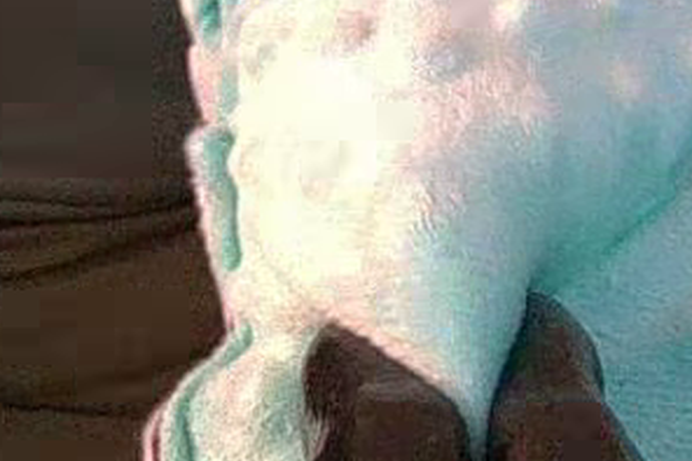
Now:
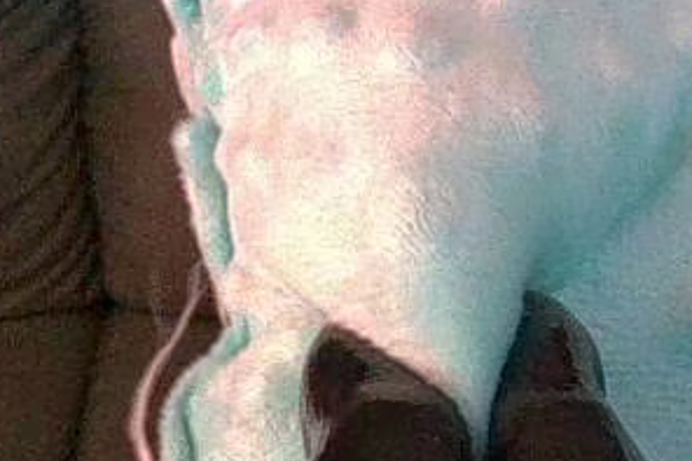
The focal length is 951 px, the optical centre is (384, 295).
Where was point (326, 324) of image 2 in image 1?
moved
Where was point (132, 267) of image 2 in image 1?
hidden
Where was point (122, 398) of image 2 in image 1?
out of view
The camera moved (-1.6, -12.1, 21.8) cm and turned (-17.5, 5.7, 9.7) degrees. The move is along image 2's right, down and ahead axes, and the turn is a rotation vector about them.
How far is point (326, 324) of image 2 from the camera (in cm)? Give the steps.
Match in image 1: it moved, so can't triangulate
Estimated depth ≈ 9.8 cm
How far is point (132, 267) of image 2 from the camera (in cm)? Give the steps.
Match in image 1: hidden, so can't triangulate
Estimated depth ≈ 57.3 cm
